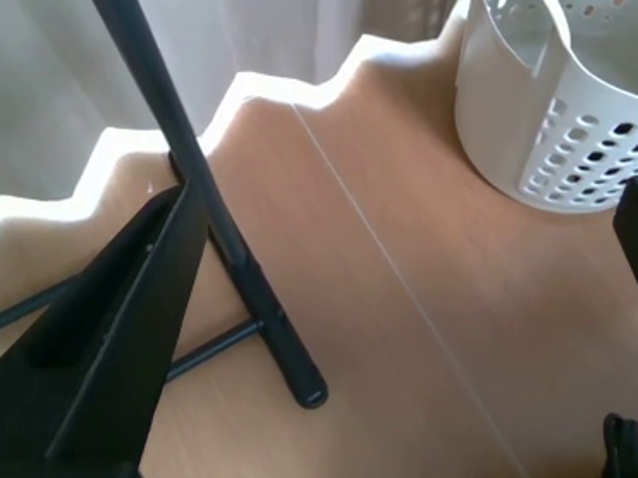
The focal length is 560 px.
From the lens, the spot at <367, 9> is about 79.6 centimetres away.
From the lens, the spot at <131, 100> is about 72.9 centimetres away.
From the lens, the spot at <392, 441> is about 67.9 centimetres away.
From the lens, the spot at <296, 119> is about 84.6 centimetres away.
